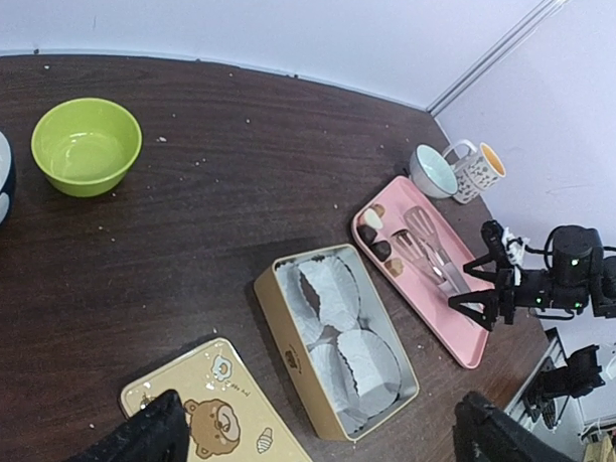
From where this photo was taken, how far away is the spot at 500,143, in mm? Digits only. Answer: 786
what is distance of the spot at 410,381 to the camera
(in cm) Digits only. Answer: 34.4
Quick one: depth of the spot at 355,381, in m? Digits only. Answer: 0.319
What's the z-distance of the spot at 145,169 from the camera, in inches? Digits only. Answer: 13.8
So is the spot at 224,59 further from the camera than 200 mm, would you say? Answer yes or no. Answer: Yes
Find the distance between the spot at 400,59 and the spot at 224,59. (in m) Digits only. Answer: 0.398
